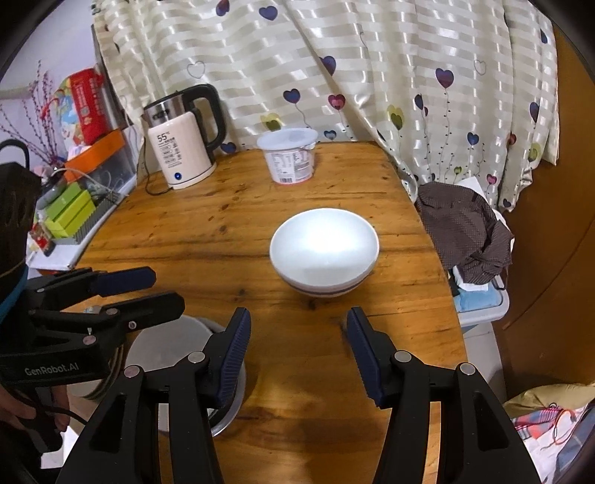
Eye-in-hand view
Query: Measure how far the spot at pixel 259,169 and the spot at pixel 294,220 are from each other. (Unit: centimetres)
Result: Approximately 30.4cm
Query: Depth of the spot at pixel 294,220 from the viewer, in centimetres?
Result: Approximately 26.2cm
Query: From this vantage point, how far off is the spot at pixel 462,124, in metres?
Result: Approximately 0.504m
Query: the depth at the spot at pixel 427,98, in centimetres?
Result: Approximately 47.9cm
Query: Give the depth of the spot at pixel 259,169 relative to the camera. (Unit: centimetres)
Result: Approximately 50.8cm
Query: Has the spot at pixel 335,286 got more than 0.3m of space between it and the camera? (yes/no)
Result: No
